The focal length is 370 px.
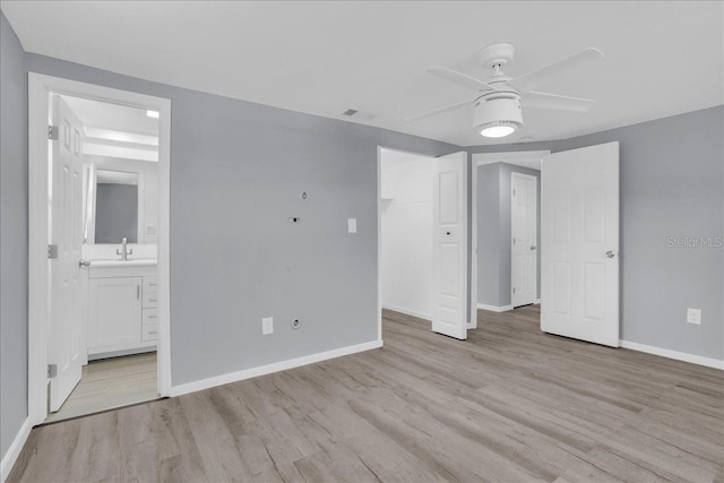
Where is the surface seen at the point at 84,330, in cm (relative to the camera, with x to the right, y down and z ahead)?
(-253, 81, 335)

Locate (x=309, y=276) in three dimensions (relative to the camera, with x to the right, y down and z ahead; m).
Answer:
(-0.48, 0.32, 3.37)

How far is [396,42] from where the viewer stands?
6.99 ft

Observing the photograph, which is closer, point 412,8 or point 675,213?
point 412,8

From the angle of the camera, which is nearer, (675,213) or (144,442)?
(144,442)

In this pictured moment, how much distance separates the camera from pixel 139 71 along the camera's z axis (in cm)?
250

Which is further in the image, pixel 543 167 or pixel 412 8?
pixel 543 167

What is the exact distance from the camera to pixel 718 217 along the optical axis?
127 inches

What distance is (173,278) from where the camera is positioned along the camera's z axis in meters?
2.71

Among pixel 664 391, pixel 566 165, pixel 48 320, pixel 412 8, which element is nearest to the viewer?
pixel 412 8

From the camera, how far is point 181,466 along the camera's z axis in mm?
1850

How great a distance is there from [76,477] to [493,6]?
3042 millimetres

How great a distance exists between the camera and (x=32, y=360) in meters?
2.20

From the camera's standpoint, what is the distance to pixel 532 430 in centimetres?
217

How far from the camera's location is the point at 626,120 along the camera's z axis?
3.62 meters

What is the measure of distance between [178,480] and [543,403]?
226 centimetres

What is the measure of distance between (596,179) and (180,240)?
160 inches

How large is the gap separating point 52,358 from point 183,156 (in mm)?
1585

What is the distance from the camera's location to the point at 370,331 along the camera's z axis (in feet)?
12.4

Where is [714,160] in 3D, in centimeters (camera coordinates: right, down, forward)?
(313, -72, 326)

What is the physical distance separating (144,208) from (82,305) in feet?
4.13

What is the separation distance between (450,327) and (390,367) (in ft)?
3.95

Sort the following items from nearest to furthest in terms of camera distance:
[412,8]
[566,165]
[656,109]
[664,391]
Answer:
[412,8] < [664,391] < [656,109] < [566,165]
